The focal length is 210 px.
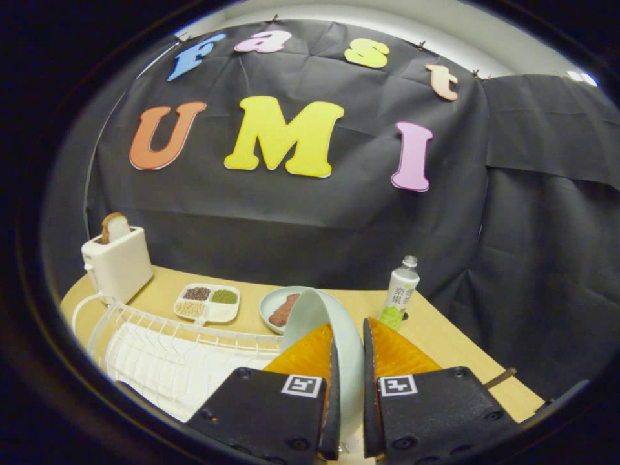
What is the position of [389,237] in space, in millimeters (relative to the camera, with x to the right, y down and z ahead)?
(280, 22, 698)

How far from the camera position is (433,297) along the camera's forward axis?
2.528 ft

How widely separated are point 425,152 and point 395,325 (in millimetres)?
680

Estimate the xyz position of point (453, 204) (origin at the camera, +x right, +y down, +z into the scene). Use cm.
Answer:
(56.8, -13.8, 68.6)

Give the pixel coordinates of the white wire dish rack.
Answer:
(154, 349)

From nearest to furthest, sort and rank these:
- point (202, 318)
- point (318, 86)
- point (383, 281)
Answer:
point (202, 318), point (318, 86), point (383, 281)

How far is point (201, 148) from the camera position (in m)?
0.55

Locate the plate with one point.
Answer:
(338,323)

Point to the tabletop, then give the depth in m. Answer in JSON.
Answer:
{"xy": [453, 349], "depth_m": 0.322}

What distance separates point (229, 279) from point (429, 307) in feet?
2.22

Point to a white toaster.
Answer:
(117, 263)

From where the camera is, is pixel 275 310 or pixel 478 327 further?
pixel 478 327

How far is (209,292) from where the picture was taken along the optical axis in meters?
0.50

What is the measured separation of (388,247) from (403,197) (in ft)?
0.70

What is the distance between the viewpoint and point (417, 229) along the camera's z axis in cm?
70.0

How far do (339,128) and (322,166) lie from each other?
16.1cm

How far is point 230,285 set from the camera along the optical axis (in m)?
0.58

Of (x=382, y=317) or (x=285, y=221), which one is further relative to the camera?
(x=285, y=221)

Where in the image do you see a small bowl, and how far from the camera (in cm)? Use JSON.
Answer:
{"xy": [270, 302], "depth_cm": 49.8}

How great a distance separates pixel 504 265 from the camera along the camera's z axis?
555 millimetres

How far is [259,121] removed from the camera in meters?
0.56

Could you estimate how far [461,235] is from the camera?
0.71 m
